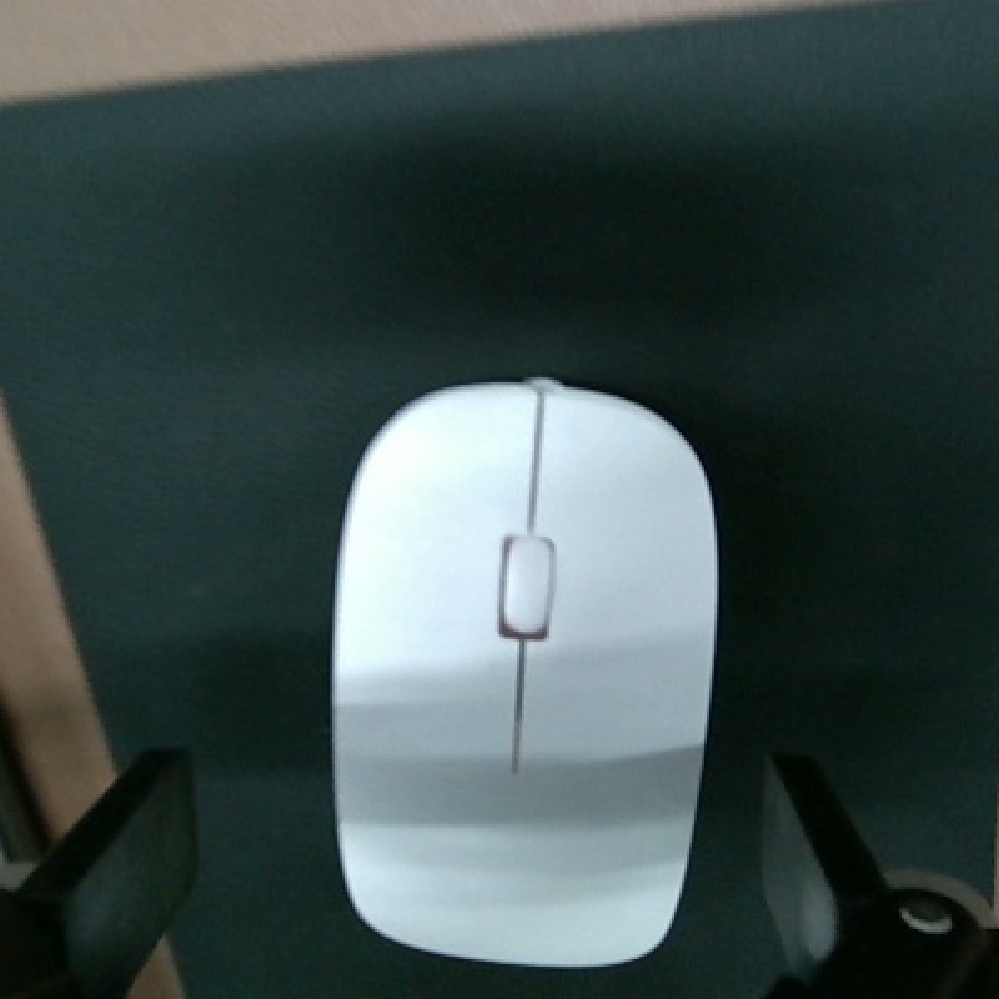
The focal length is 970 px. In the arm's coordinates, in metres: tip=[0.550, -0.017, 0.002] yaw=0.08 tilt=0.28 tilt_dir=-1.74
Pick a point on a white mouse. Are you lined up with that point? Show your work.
White mouse: pixel (528, 675)
Spot straight below the gripper: (481, 776)
Gap right in the image ~ 0.009 m
Gap up in the image ~ 0.024 m
Image right, in the arm's axes = (cos(yaw), sin(yaw)) = (cos(0.08), sin(0.08)) = (0.997, 0.080)
Image up, in the arm's axes = (-sin(yaw), cos(yaw)) = (-0.080, 0.997)
Move = gap right * image right + gap up * image up = 0.009 * (0.997, 0.080) + 0.024 * (-0.080, 0.997) = (0.007, 0.025) m
Target = tip + move = (0.550, -0.017) + (0.007, 0.025) = (0.557, 0.008) m
Length of the move = sqrt(0.007**2 + 0.025**2) = 0.026 m
Lined up (within 0.02 m)? 0.026 >= 0.02, so no
